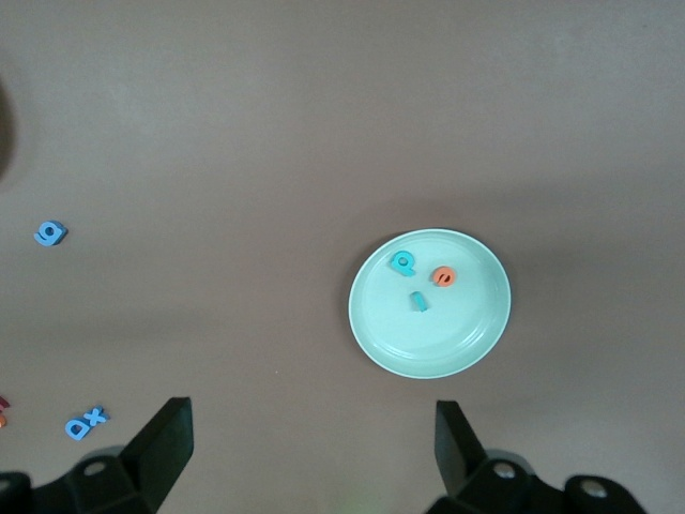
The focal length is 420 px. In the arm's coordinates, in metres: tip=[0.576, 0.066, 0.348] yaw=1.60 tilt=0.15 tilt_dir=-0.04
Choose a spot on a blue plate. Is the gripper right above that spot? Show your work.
Blue plate: pixel (422, 329)
Going straight down, the gripper lands at: (335, 232)
Error right in the image: about 0.109 m
Error up in the image: about -0.129 m
Image right, in the arm's axes = (cos(yaw), sin(yaw)) = (cos(1.60), sin(1.60)) = (-0.029, 1.000)
Image up, in the arm's axes = (-sin(yaw), cos(yaw)) = (-1.000, -0.029)
Move = error right * image right + error up * image up = 0.109 * (-0.029, 1.000) + (-0.129) * (-1.000, -0.029) = (0.126, 0.113) m
Goal = tip + move = (0.576, 0.066) + (0.126, 0.113) = (0.702, 0.179) m
Distance to move = sqrt(0.126^2 + 0.113^2) = 0.169 m
Lined up (within 0.02 m)? 0.169 >= 0.02, so no
